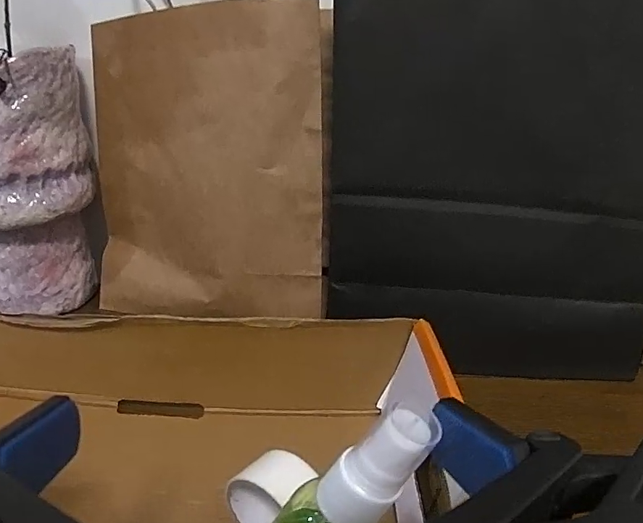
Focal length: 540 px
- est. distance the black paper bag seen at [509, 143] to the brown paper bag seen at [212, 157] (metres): 0.22
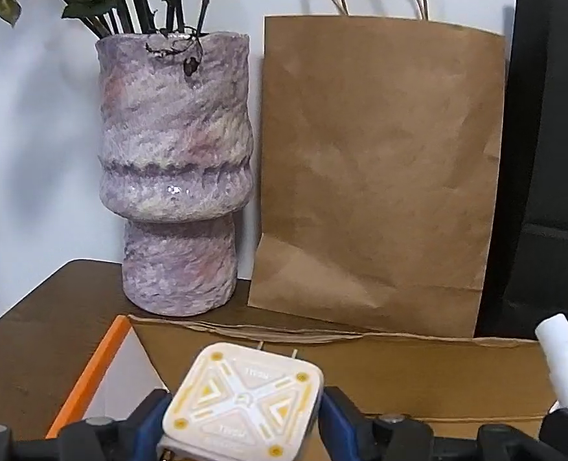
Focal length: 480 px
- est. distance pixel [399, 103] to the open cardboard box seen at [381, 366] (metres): 0.21
